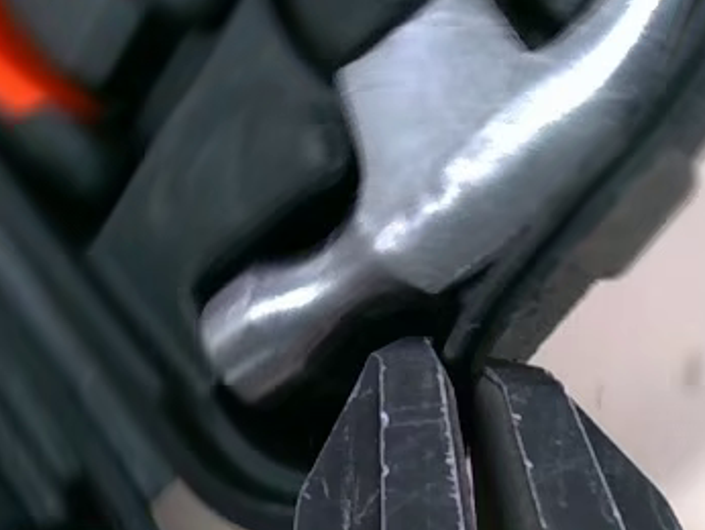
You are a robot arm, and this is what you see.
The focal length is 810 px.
Question: i need the depth for the hammer @ 508,149
Answer: 0.098 m.

Question: Depth ordering question: the point at 98,180 in front of the point at 451,235 relative to the camera?
Answer: No.

Question: Would the point at 86,282 be farther from the viewpoint than the point at 634,526?
Answer: Yes.

Question: What distance separates the point at 587,17 from the camera?
Answer: 0.097 m.

Question: please estimate depth for the point at 345,239
Answer: 0.106 m.

Question: I want to know how far the point at 359,133 is from the camera.
Answer: 0.113 m.

